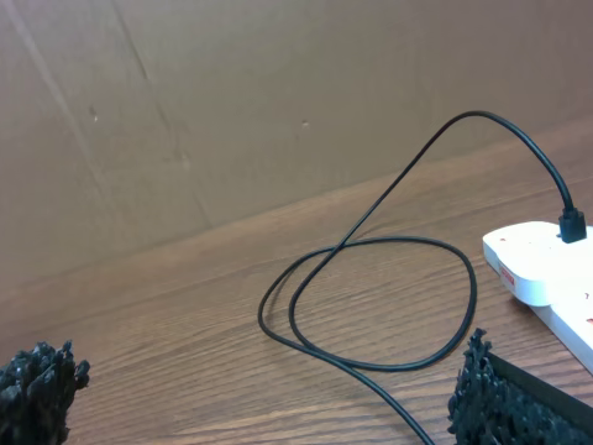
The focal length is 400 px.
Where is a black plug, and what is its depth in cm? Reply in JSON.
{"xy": [572, 220], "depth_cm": 26.8}
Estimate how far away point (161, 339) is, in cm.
43.8
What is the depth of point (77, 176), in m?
0.639
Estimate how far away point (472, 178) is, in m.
0.503
